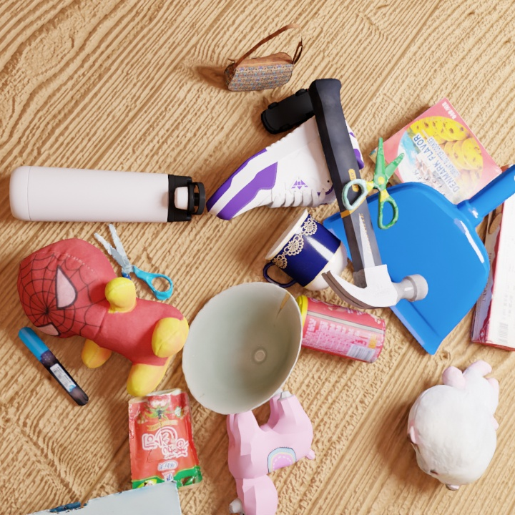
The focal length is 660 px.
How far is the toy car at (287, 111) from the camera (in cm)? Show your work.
Opposite edges: (263, 125), (311, 101)
Physical span across the line of sight ≈ 7.7 cm
Span in pixels = √((311 − 263)² + (125 − 101)²) = 54 px
Depth = focal length × physical span / span in pixels = 660 × 7.7 / 54 = 94.1 cm
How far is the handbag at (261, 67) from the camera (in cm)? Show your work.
Opposite edges: (228, 90), (301, 41)
Physical span across the line of sight ≈ 11.4 cm
Span in pixels = √((301 − 228)² + (90 − 41)²) = 88 px
Depth = focal length × physical span / span in pixels = 660 × 11.4 / 88 = 85.5 cm
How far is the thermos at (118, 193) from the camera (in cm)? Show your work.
Opposite edges: (9, 193), (205, 197)
Physical span across the line of sight ≈ 24.7 cm
Span in pixels = √((205 − 9)² + (197 − 193)²) = 196 px
Depth = focal length × physical span / span in pixels = 660 × 24.7 / 196 = 83.2 cm
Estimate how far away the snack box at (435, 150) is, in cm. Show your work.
Opposite edges: (409, 122), (469, 198)
Physical span across the line of sight ≈ 14.4 cm
Span in pixels = √((469 − 409)² + (198 − 122)²) = 97 px
Depth = focal length × physical span / span in pixels = 660 × 14.4 / 97 = 98.0 cm
